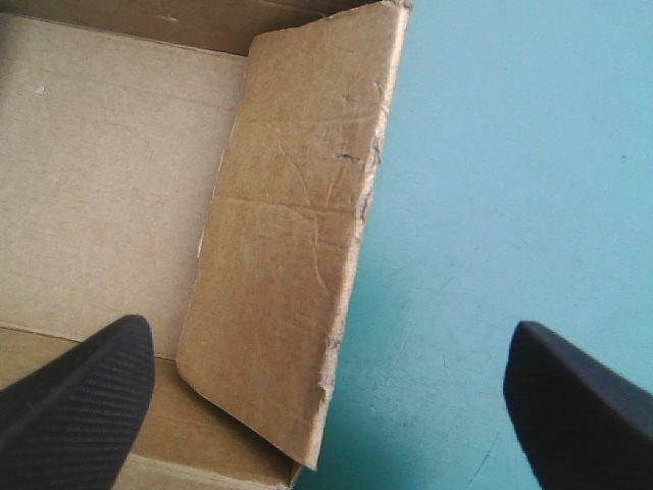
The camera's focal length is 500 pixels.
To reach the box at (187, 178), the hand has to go left.
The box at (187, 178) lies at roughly 11.3 inches from the camera.
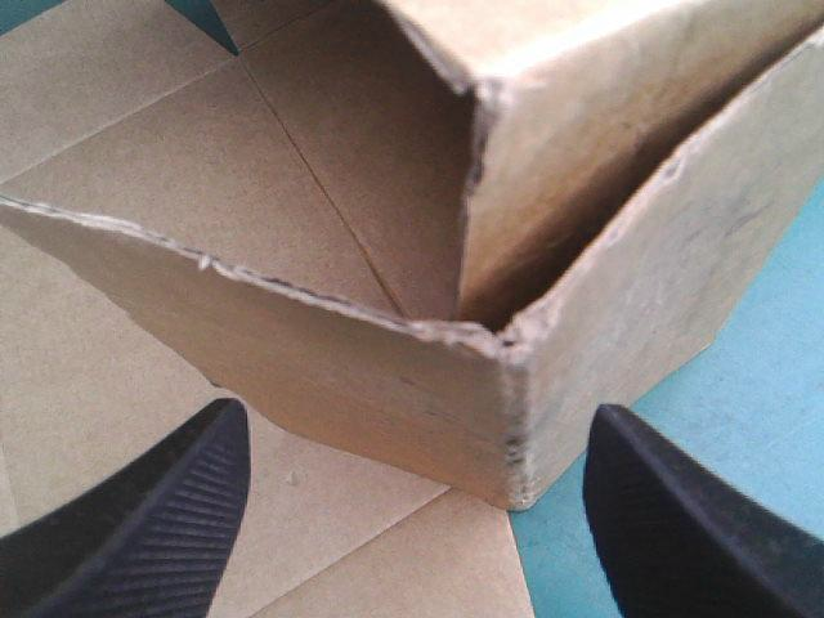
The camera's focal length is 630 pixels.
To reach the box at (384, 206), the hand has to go left.
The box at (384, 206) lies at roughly 12.2 inches from the camera.
